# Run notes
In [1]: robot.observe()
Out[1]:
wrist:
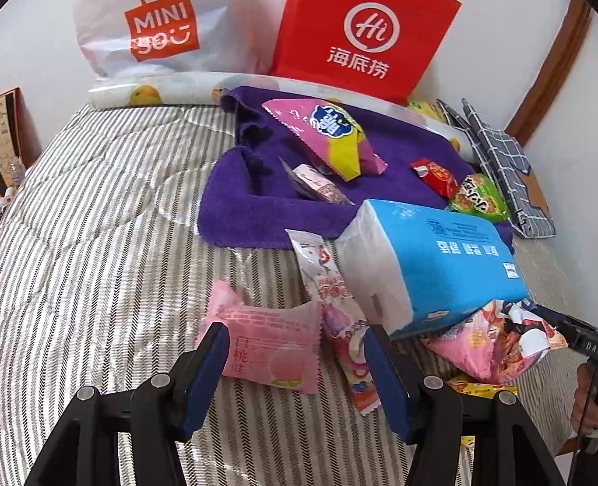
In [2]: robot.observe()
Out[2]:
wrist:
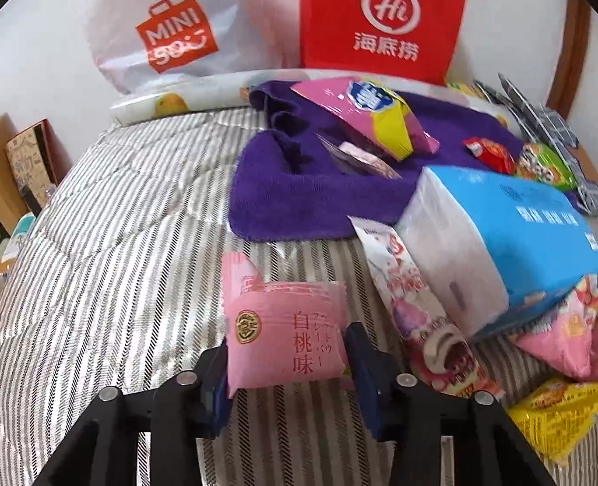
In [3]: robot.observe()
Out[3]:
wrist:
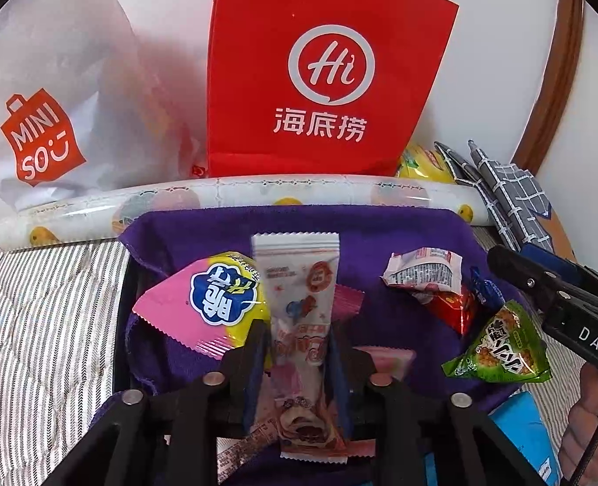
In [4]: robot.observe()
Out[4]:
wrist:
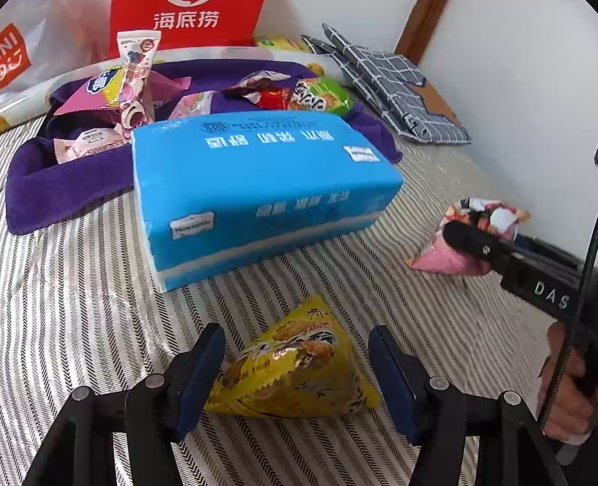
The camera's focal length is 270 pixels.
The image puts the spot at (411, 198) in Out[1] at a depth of twenty-nine centimetres.
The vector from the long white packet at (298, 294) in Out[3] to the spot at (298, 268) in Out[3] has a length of one centimetre.
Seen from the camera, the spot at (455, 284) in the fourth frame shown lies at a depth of twenty centimetres.
